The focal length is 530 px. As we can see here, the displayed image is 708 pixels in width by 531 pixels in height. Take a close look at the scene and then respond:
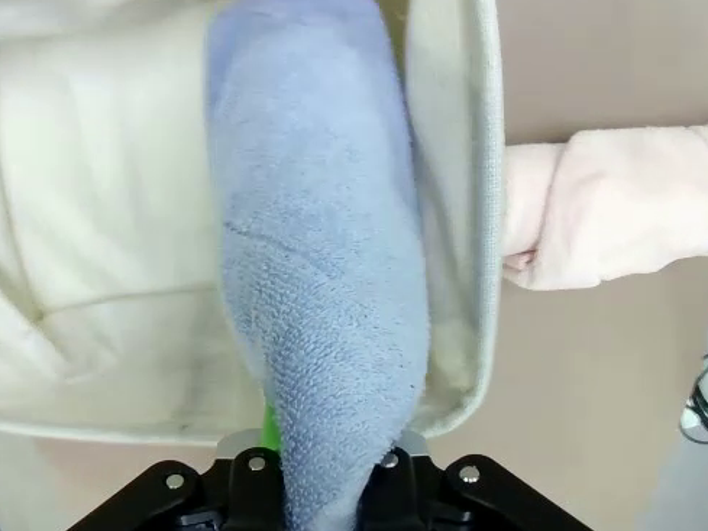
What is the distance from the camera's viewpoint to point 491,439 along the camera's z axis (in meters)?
0.40

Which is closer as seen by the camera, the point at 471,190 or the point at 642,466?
the point at 471,190

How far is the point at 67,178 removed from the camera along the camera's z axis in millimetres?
285

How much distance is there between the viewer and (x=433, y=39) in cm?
18.8

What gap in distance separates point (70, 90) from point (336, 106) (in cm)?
21.7

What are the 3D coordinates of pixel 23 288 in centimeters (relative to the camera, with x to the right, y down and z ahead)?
(-21.4, 1.6, 29.4)

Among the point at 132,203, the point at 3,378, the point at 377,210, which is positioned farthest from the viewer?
the point at 132,203

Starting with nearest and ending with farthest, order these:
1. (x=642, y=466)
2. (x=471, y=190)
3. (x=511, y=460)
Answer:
(x=471, y=190), (x=511, y=460), (x=642, y=466)

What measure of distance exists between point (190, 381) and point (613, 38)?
0.33 meters

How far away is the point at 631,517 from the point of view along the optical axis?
1.578 ft

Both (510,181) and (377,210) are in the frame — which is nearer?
(377,210)

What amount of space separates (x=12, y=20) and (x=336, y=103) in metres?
0.17

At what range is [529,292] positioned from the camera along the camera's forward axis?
35.5cm

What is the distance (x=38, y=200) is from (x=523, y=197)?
0.941 ft

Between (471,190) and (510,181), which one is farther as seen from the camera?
(510,181)

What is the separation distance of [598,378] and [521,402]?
0.230 ft

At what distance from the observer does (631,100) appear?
1.016ft

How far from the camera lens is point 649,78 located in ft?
1.00

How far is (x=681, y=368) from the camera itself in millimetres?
406

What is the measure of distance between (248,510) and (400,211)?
8.2 cm

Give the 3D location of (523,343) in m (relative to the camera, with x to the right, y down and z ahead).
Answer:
(0.125, 0.057, 0.370)

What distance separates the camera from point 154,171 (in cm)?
29.1

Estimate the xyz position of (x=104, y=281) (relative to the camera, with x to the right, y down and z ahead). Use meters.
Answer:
(-0.159, 0.010, 0.310)
